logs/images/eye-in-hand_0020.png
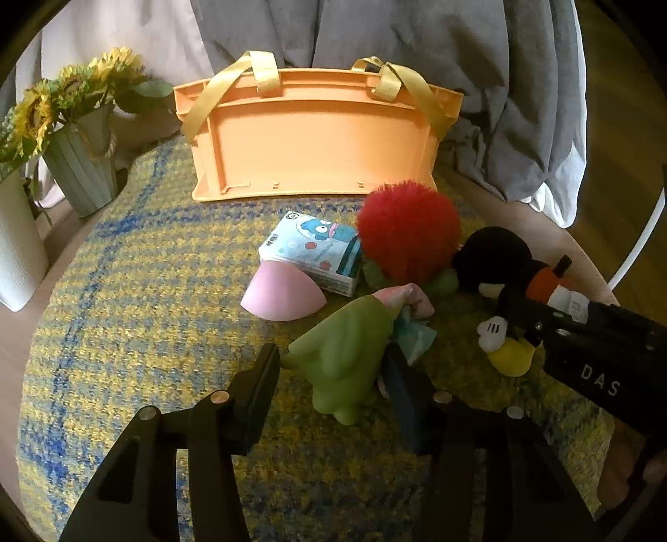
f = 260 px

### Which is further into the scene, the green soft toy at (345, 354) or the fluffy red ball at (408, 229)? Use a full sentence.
Between the green soft toy at (345, 354) and the fluffy red ball at (408, 229), the object deeper in the scene is the fluffy red ball.

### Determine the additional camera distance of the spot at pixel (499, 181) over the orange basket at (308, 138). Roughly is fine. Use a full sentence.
Along the optical axis, the spot at pixel (499, 181) lies beyond the orange basket at (308, 138) by 112mm.

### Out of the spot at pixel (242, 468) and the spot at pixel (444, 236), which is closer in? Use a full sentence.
Checking the spot at pixel (242, 468) against the spot at pixel (444, 236), the one with less depth is the spot at pixel (242, 468).

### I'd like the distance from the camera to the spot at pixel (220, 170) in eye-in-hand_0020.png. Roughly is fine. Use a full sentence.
Along the camera's viewing axis, the spot at pixel (220, 170) in eye-in-hand_0020.png is 230mm out.

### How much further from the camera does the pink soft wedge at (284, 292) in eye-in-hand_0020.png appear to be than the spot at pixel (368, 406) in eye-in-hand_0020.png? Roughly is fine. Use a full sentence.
Relative to the camera, the pink soft wedge at (284, 292) in eye-in-hand_0020.png is deeper than the spot at pixel (368, 406) in eye-in-hand_0020.png by 23mm.

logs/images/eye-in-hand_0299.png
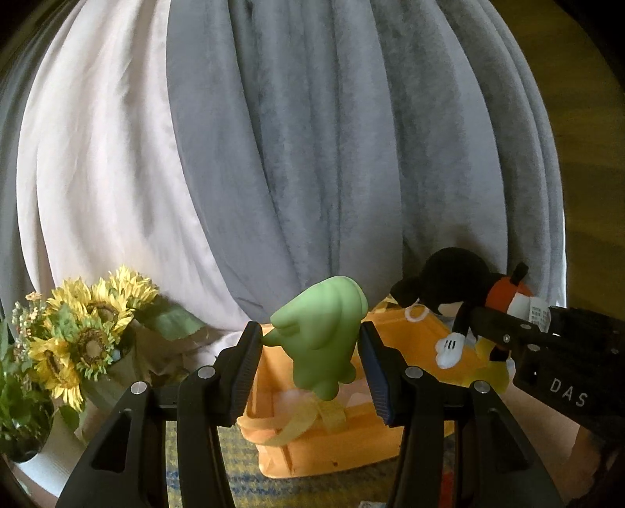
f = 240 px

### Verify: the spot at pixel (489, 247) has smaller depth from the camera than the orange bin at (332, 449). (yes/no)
no

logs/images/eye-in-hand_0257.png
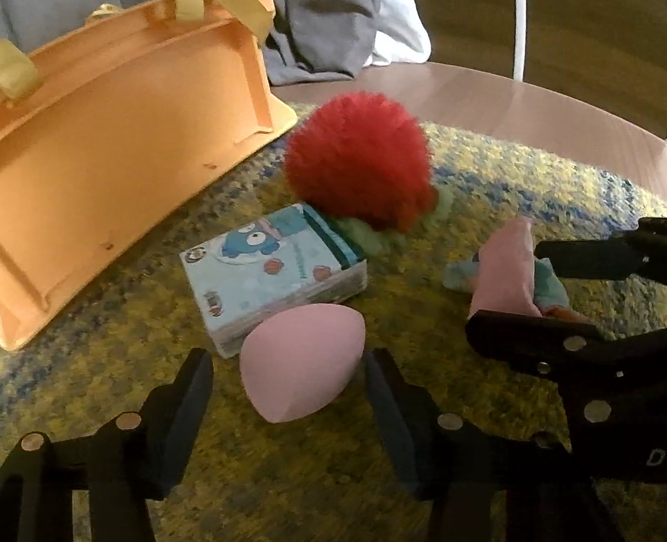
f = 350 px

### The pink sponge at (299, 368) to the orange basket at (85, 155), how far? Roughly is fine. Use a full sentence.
The direct distance between the pink sponge at (299, 368) and the orange basket at (85, 155) works out to 162mm.

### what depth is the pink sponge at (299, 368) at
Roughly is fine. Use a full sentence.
The pink sponge at (299, 368) has a depth from the camera of 106mm.

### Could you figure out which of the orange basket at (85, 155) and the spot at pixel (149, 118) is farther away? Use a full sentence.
Given the orange basket at (85, 155) and the spot at pixel (149, 118), the farther one from the lens is the spot at pixel (149, 118).

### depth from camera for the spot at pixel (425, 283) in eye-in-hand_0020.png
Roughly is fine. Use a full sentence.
In camera coordinates, the spot at pixel (425, 283) in eye-in-hand_0020.png has a depth of 165mm.

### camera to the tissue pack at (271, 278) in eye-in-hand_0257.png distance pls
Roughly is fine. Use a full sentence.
Looking through the camera, the tissue pack at (271, 278) in eye-in-hand_0257.png is about 134mm away.

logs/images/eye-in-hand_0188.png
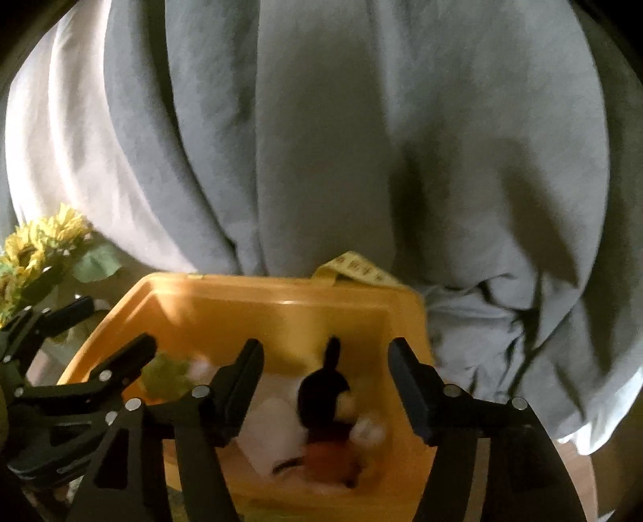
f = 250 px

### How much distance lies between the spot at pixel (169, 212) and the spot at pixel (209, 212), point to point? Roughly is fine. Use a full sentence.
The spot at pixel (169, 212) and the spot at pixel (209, 212) sit about 52mm from each other.

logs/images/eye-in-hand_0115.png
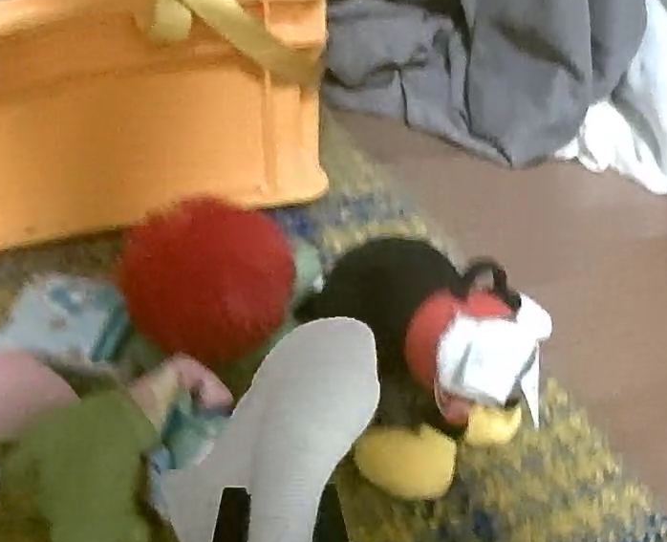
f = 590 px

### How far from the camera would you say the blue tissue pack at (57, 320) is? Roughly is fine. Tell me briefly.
The blue tissue pack at (57, 320) sits 242mm from the camera.

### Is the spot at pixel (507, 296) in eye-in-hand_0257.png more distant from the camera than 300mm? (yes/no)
no

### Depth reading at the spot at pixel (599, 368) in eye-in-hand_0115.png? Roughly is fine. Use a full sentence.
Seen from the camera, the spot at pixel (599, 368) in eye-in-hand_0115.png lies at a depth of 275mm.

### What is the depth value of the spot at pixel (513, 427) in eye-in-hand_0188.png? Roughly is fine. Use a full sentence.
The distance between the camera and the spot at pixel (513, 427) in eye-in-hand_0188.png comes out to 52mm.

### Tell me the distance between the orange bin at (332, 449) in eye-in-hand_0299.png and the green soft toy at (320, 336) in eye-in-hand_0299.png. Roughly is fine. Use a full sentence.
Between the orange bin at (332, 449) in eye-in-hand_0299.png and the green soft toy at (320, 336) in eye-in-hand_0299.png, the distance is 220mm.

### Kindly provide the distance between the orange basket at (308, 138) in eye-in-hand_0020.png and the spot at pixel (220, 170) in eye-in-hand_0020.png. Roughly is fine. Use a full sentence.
The direct distance between the orange basket at (308, 138) in eye-in-hand_0020.png and the spot at pixel (220, 170) in eye-in-hand_0020.png works out to 96mm.

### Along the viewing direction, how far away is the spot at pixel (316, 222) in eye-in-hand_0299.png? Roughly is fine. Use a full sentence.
From the look of it, the spot at pixel (316, 222) in eye-in-hand_0299.png is 357mm from the camera.

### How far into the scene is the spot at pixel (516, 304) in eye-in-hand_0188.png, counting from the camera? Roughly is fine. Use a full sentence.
The range from the camera to the spot at pixel (516, 304) in eye-in-hand_0188.png is 225mm.

